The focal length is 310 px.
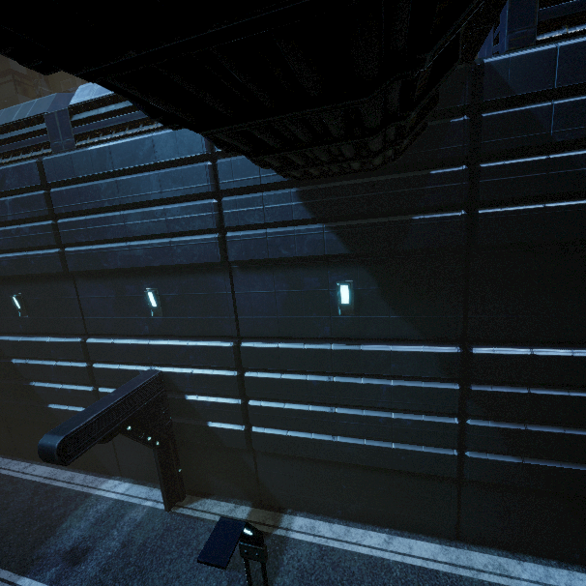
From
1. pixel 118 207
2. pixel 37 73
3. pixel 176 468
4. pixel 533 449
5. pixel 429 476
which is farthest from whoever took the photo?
pixel 37 73

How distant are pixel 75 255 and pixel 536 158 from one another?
41.2 ft

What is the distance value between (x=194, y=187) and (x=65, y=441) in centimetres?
690

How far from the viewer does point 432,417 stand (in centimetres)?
800

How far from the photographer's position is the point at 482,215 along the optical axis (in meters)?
6.68

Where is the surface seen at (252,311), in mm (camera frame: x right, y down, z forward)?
(-1168, 548, 8910)

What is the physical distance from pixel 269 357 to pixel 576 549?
9.17m

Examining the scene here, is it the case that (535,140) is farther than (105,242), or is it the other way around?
(105,242)

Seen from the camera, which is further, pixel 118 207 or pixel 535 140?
pixel 118 207

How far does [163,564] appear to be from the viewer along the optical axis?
28.7 feet

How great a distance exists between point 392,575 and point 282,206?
32.7 ft

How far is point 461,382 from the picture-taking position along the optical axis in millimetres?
7964

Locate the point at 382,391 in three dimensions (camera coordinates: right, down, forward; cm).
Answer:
(234, 258, 814)

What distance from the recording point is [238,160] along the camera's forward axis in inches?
309

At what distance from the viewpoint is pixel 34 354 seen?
38.1 feet

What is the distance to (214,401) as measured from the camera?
974 cm

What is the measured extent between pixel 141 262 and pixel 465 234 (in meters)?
8.76

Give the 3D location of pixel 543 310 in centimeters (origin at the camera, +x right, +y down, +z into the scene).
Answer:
(554, 40, 695)

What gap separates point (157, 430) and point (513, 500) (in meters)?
10.2

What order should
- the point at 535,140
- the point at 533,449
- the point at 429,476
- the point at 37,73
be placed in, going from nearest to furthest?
1. the point at 535,140
2. the point at 533,449
3. the point at 429,476
4. the point at 37,73

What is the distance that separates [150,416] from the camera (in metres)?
9.44

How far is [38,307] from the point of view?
11.3 metres

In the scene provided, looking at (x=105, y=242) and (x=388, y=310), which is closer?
(x=388, y=310)
